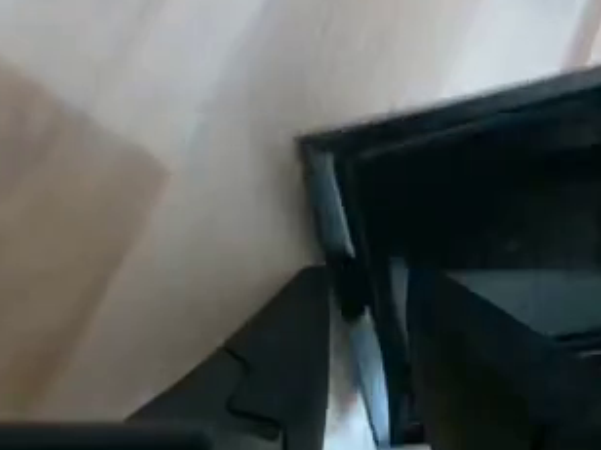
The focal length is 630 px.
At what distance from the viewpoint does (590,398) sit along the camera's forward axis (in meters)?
0.063

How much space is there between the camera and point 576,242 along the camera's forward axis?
0.398 ft

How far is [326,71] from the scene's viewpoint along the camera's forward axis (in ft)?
0.362

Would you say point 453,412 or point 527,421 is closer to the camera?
point 527,421

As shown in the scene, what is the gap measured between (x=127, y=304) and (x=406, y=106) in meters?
0.065

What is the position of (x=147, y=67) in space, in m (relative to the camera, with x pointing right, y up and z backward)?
(-0.022, 0.023, -0.091)

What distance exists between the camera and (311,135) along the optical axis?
4.23 inches

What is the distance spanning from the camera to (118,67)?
0.089 m

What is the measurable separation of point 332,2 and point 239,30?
0.80 inches

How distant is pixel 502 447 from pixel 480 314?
2.1cm

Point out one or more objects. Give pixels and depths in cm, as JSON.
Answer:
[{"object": "small square glossy black plate", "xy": [523, 203], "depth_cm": 11.7}]

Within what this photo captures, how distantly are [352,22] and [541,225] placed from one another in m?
0.052

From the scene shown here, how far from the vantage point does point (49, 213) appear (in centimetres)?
8.6

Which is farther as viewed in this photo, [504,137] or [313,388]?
[504,137]

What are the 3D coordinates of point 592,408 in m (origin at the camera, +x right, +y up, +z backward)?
(0.028, -0.018, -0.061)

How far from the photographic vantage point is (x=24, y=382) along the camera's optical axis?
8.7 cm

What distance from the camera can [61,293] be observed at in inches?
3.48

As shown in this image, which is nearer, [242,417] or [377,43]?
[242,417]
